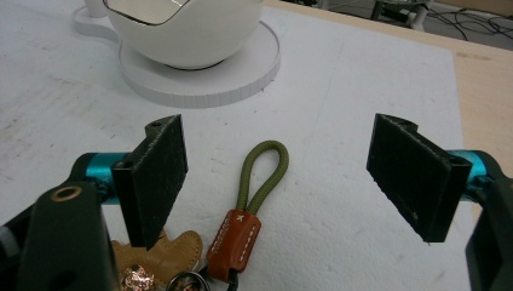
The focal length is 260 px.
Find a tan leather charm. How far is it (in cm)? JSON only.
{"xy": [230, 249], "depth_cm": 14.2}
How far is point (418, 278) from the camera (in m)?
0.151
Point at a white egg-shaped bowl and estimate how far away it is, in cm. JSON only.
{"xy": [188, 33], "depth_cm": 19.1}
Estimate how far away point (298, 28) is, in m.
0.332
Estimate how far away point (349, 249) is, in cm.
16.0
